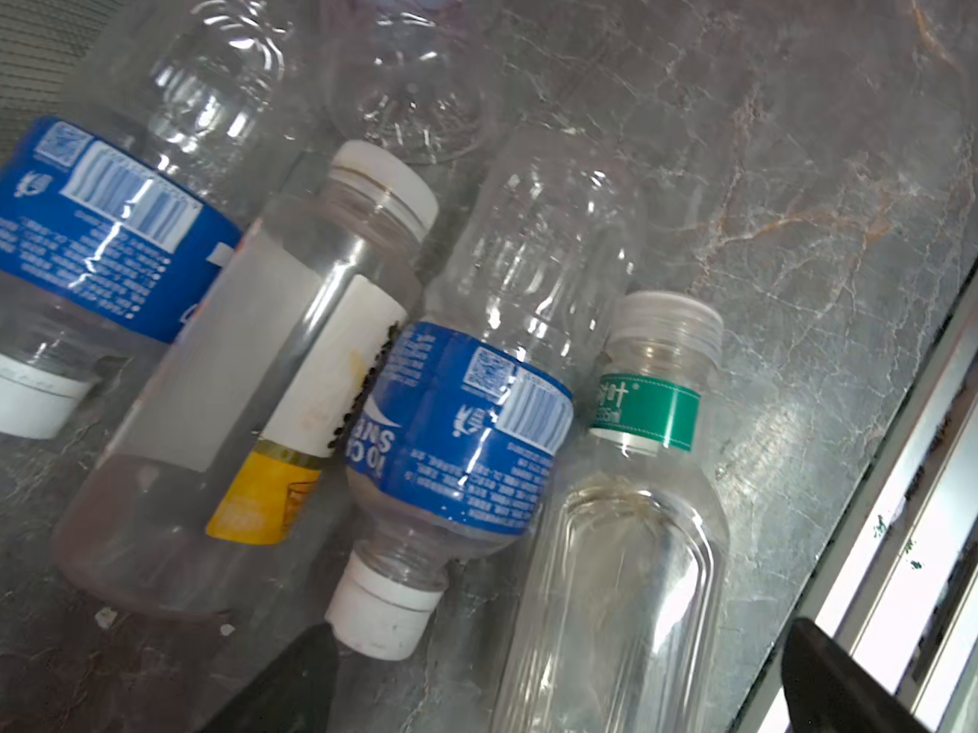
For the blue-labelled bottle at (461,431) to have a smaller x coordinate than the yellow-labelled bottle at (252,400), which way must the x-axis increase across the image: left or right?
left
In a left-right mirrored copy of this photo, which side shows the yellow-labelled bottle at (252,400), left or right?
right
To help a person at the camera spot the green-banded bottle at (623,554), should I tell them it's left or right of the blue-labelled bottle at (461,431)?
right
